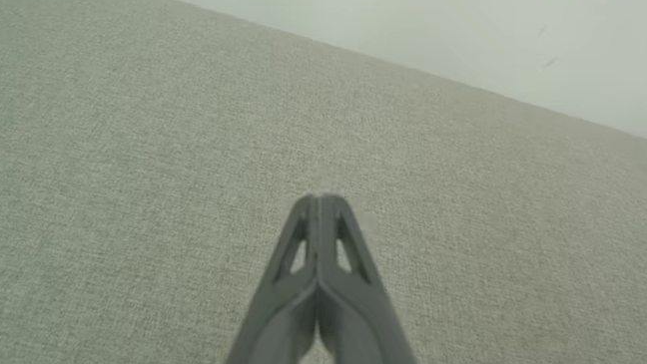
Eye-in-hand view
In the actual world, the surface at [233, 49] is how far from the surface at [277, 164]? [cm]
13.6 centimeters
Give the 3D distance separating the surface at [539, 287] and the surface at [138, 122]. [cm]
22.8 centimeters
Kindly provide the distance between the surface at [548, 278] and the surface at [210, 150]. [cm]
19.0 centimeters
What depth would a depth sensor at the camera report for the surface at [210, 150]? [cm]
25.7 centimeters
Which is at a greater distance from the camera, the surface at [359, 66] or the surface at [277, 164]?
the surface at [359, 66]
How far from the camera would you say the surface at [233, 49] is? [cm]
35.6 centimeters
